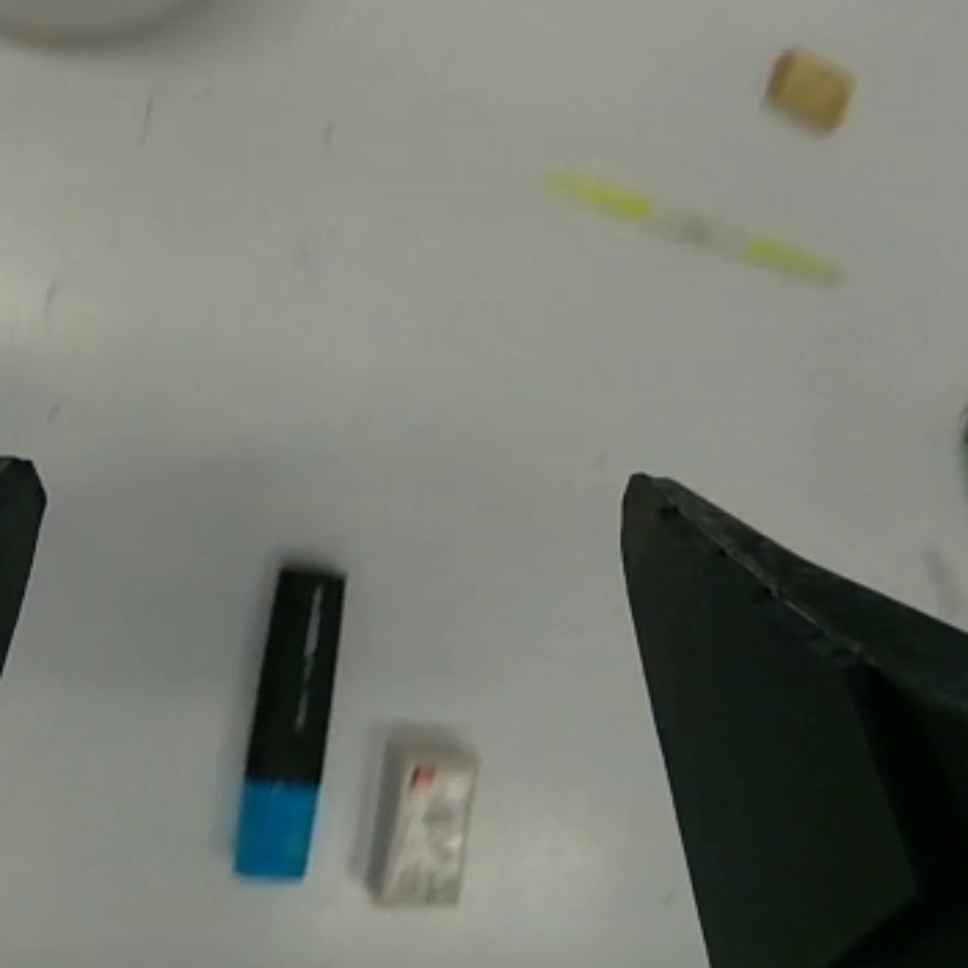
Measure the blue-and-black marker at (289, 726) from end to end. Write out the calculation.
Real span ≈ 10.4 cm
Edges: (269, 877), (311, 569)
Span in pixels = √((311 - 269)² + (877 - 569)²) = 311 px
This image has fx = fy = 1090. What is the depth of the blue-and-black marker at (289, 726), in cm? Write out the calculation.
Distance = focal length × real span / span in pixels = 1090 × 10.4 / 311 = 36.5 cm
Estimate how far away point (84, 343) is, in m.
0.361
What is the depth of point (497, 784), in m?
0.407
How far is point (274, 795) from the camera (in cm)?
36.4
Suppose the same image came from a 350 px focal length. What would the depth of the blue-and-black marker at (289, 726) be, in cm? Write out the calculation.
Distance = focal length × real span / span in pixels = 350 × 10.4 / 311 = 11.7 cm
